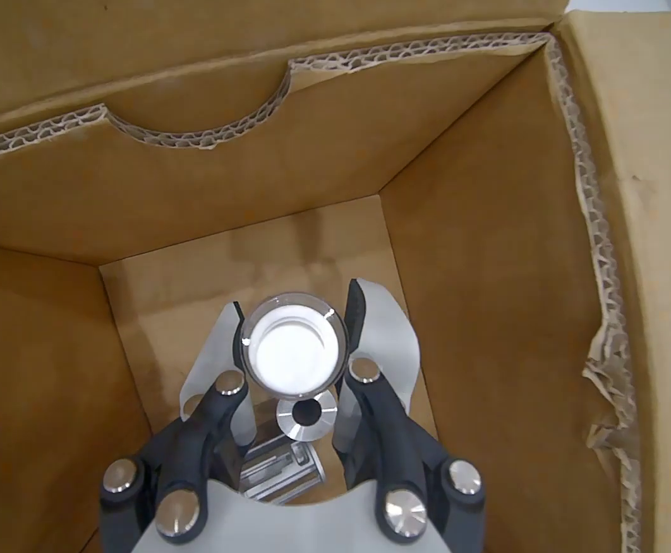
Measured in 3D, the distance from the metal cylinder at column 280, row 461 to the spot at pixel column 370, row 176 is 7.7 inches.
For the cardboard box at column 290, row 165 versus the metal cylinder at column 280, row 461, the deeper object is the metal cylinder.
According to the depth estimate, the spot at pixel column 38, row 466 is 4.4 inches from the camera.
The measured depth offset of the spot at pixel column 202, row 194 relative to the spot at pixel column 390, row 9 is 2.6 inches.
